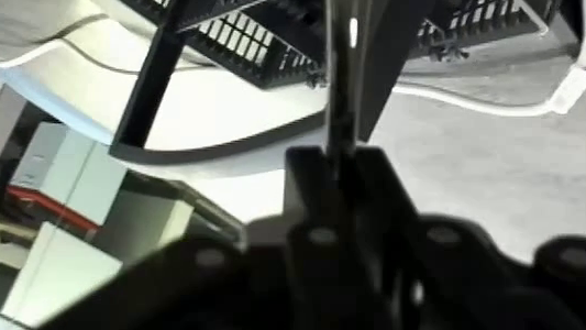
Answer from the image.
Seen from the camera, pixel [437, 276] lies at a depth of 12.1cm.
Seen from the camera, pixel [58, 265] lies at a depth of 446.1cm.
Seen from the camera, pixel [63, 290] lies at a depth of 448.7cm.
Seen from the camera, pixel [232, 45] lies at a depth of 56.7cm.
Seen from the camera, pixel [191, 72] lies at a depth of 86.5cm.
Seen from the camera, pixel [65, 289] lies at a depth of 448.9cm.
